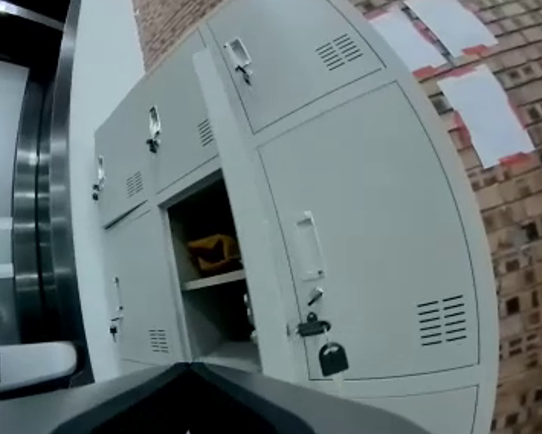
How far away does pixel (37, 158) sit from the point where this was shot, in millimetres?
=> 651 millimetres, roughly.
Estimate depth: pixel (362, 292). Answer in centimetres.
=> Around 33.7 centimetres.
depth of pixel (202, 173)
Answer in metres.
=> Maybe 0.502 metres.
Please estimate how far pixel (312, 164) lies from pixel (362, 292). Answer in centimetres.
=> The distance is about 21.3 centimetres.
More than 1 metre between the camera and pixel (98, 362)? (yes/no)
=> No.
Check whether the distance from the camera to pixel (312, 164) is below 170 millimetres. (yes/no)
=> No.
